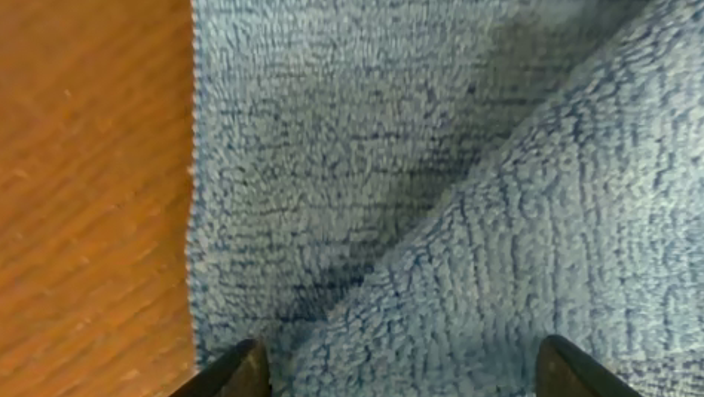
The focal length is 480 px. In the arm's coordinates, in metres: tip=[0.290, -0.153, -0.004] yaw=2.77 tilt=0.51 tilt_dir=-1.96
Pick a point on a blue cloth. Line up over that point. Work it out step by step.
Blue cloth: pixel (538, 125)
Where the gripper would land: (395, 377)
Gap right in the picture: about 0.025 m
Gap up in the picture: about 0.048 m
Picture right, in the arm's axes = (cos(yaw), sin(yaw)) = (cos(2.77), sin(2.77)) = (-0.932, 0.363)
Picture up, in the arm's axes = (-sin(yaw), cos(yaw)) = (-0.363, -0.932)
Move = gap right * picture right + gap up * picture up = 0.025 * (-0.932, 0.363) + 0.048 * (-0.363, -0.932) = (-0.041, -0.036) m
New position = tip + move = (0.290, -0.153) + (-0.041, -0.036) = (0.249, -0.189) m
Length of the move = sqrt((-0.041)^2 + (-0.036)^2) = 0.055 m
Lined up before moving (within 0.02 m)? 0.055 >= 0.02, so no
